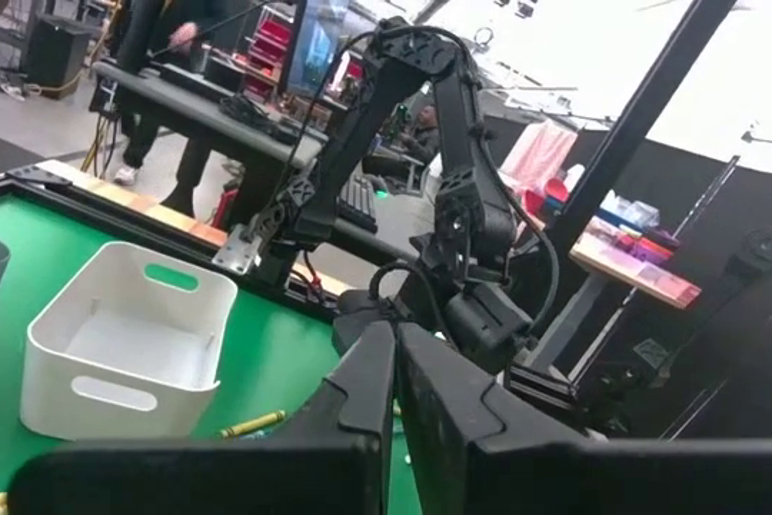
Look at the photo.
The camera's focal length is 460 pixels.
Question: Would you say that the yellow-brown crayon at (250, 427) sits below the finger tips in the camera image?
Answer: yes

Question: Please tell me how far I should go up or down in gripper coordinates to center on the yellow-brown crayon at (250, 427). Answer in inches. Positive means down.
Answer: 9.4

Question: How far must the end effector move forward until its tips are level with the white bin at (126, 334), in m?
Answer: 0.321

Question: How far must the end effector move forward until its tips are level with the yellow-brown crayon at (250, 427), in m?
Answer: 0.259

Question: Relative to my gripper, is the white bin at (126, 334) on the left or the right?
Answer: left

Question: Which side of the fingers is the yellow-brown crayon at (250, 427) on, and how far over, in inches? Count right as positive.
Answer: -4.3

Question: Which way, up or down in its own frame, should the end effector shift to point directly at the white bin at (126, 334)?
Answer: down

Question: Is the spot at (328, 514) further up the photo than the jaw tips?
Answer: no

